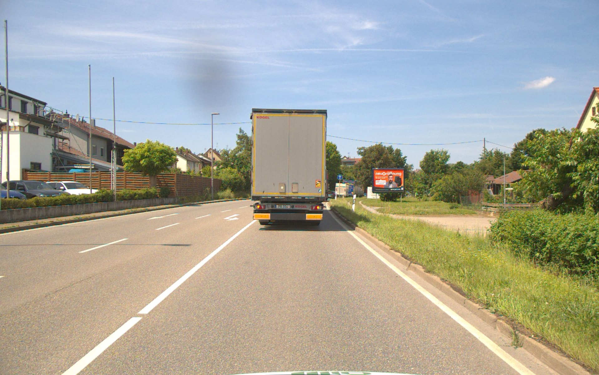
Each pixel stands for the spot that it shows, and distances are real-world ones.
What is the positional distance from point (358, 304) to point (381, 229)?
356 inches

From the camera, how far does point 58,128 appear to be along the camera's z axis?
5163 cm

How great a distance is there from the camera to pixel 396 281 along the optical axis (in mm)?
8205

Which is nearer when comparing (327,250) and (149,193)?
(327,250)

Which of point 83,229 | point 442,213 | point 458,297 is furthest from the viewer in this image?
point 442,213

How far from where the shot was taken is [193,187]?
141ft

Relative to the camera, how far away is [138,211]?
26963 mm

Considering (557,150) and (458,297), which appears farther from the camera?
(557,150)

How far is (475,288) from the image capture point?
21.8 ft

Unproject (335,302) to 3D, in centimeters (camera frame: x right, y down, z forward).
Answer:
(42, 149, 669)

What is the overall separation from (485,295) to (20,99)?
1943 inches

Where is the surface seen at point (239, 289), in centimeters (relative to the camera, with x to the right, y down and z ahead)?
(-96, 148, 749)

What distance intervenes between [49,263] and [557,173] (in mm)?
12233

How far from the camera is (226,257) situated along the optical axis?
1075 centimetres

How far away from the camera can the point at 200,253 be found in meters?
11.3

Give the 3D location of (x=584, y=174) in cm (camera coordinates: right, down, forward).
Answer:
(696, -23, 1252)

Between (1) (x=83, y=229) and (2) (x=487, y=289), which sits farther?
(1) (x=83, y=229)

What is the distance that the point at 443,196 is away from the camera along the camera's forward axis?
6139 centimetres

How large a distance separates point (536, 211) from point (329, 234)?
20.3 feet

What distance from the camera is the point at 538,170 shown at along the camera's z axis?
14.4 metres

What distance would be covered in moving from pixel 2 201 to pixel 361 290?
1573 cm

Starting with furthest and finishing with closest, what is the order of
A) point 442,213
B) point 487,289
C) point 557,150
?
point 442,213
point 557,150
point 487,289

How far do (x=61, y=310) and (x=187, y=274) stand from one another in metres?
2.71
